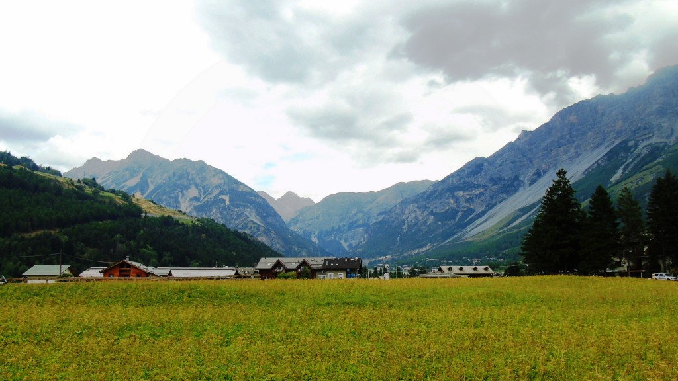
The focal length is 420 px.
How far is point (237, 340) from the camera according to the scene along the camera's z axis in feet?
65.4

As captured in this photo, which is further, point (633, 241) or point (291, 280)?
point (633, 241)

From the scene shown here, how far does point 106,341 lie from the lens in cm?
2027

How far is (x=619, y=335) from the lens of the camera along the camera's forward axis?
65.4 ft

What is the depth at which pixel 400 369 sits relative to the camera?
15867 millimetres

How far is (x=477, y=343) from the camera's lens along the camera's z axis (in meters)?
19.1

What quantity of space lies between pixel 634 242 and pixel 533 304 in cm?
5700

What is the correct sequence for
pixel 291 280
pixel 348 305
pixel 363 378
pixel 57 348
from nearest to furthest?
1. pixel 363 378
2. pixel 57 348
3. pixel 348 305
4. pixel 291 280

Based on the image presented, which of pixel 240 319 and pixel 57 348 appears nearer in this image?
pixel 57 348

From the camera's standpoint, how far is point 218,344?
19875 millimetres

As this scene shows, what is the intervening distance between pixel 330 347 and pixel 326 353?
875 millimetres

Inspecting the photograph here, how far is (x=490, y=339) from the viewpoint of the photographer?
1961 centimetres

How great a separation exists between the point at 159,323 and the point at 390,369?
14.9 meters

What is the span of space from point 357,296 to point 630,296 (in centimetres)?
2133

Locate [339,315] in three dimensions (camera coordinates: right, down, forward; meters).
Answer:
(0.02, 7.83, 26.61)

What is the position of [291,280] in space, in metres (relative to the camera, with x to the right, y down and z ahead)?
(-5.20, 9.92, 46.59)

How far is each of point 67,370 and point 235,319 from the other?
9717 millimetres

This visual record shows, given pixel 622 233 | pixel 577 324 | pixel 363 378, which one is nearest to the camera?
pixel 363 378

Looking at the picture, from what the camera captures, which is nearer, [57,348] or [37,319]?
[57,348]

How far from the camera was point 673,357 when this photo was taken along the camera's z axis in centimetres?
1669

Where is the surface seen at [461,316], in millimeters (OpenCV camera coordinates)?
(7314, 7511, 25266)

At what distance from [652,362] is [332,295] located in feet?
77.2

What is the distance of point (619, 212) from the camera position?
7131 cm
